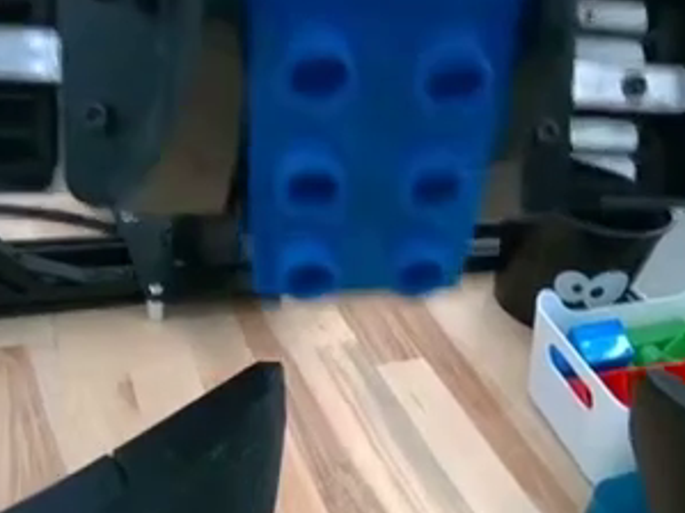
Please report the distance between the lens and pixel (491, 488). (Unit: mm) Looks like 479 millimeters.
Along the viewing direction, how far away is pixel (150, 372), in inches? Estimated at 20.5 inches.
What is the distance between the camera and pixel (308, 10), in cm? Close to 8.8 centimeters.
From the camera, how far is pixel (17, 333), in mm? 532 millimeters or so.
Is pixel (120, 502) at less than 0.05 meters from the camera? No
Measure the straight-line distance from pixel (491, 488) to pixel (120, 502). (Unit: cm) About 44.9 centimeters.
